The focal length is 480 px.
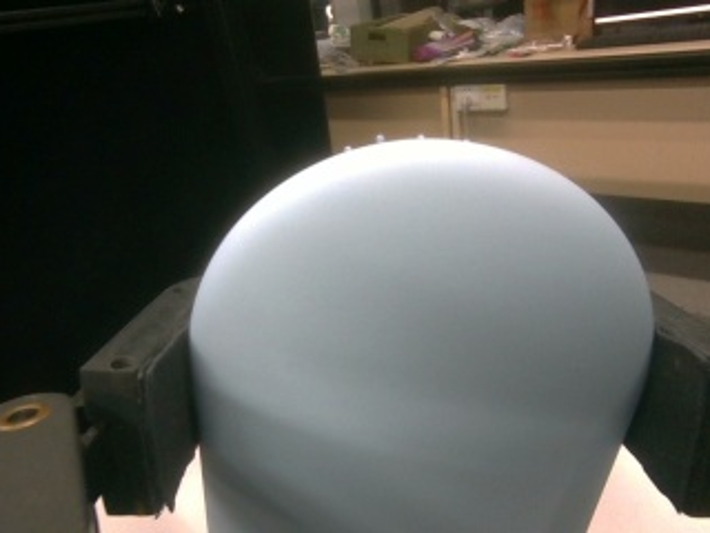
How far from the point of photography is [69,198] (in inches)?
46.20

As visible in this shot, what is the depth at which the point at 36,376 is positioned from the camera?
118.6cm

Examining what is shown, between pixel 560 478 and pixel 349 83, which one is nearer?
pixel 560 478

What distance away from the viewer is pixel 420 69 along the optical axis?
1165mm

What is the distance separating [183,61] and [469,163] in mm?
1450

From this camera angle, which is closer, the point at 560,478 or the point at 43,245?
the point at 560,478

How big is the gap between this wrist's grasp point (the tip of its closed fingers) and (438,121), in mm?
1732

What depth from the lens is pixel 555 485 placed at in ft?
0.25

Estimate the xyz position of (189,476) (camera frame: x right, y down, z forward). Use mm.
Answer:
(-132, 168, 386)

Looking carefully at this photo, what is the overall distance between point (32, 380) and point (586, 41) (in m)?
1.85

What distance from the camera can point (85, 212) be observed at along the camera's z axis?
1210 millimetres

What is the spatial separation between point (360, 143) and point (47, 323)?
129.4 cm

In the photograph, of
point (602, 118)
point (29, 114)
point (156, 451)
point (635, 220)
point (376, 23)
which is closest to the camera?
point (156, 451)

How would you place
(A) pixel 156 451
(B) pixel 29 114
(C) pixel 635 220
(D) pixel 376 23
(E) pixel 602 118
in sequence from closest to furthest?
(A) pixel 156 451, (B) pixel 29 114, (E) pixel 602 118, (D) pixel 376 23, (C) pixel 635 220

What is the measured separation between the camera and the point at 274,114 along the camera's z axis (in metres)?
1.47

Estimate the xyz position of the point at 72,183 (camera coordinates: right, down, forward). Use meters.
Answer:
(-0.689, -0.203, 1.174)

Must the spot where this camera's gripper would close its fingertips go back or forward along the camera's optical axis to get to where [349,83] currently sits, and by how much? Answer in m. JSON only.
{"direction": "forward", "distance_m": 1.189}

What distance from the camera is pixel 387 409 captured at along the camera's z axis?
71 mm

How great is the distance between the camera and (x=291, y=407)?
7.3cm

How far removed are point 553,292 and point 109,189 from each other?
1365mm

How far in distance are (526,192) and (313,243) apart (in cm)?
3.3

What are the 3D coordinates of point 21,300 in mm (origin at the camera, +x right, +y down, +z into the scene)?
(-781, 80, 1127)

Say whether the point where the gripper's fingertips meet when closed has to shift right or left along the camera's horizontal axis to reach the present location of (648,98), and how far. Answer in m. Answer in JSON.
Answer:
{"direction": "right", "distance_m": 0.825}

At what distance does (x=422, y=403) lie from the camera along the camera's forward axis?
0.07 metres

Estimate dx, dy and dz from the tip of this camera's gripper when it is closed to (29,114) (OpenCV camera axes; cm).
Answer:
(-73.7, -34.7, 96.6)

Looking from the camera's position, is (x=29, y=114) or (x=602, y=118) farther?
(x=602, y=118)
